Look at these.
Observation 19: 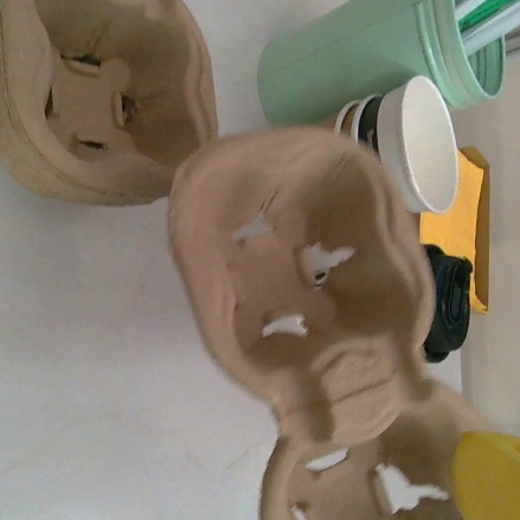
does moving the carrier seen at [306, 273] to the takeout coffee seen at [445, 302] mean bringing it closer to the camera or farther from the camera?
farther
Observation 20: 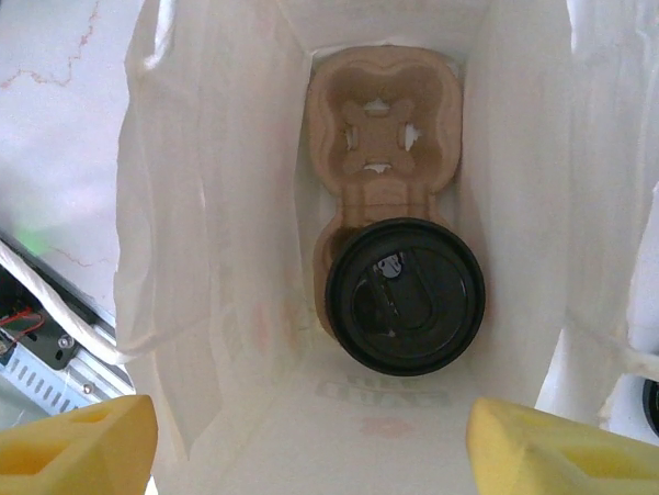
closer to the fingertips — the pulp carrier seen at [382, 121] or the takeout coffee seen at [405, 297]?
the takeout coffee
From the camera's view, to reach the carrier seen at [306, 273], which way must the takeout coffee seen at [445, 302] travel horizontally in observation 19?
left
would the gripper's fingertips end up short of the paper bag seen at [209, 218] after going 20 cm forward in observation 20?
no
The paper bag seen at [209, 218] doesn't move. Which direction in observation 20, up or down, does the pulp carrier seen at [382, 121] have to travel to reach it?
down
